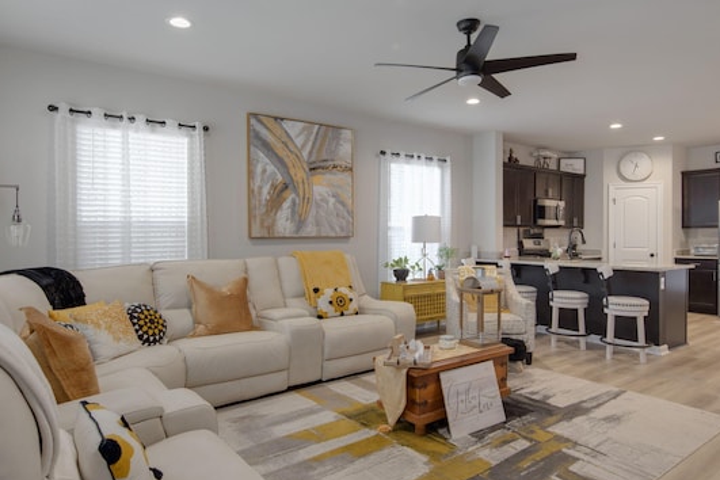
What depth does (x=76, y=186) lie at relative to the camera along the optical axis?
3845mm

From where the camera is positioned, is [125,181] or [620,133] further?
[620,133]

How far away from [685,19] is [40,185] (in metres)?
4.83

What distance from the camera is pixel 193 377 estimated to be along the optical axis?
3.22 m

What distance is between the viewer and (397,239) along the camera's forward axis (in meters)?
5.88

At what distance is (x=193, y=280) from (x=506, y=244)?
16.3 ft

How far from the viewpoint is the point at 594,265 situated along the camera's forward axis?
499 cm

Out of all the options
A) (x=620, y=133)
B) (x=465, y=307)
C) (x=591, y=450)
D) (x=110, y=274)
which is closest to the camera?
(x=591, y=450)

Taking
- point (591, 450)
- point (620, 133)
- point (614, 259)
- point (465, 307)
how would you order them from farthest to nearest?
1. point (614, 259)
2. point (620, 133)
3. point (465, 307)
4. point (591, 450)

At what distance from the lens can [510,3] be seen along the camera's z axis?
280 centimetres

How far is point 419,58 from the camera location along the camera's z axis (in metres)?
3.73

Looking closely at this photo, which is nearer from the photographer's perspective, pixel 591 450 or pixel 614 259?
pixel 591 450

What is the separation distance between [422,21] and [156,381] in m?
2.75

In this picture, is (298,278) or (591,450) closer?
(591,450)

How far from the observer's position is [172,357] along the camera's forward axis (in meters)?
3.12

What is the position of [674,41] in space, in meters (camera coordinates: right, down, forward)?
(2.30, -1.45, 3.28)

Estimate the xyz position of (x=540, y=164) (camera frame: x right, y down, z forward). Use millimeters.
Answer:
(2998, -1250, 7572)

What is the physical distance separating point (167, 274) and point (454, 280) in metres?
2.69

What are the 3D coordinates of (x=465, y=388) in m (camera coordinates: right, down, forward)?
(0.68, 0.95, 2.96)

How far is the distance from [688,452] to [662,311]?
2.48 metres

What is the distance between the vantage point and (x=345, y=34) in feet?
10.8

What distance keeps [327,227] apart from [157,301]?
6.57 ft

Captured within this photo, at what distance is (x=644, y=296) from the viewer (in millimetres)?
4804
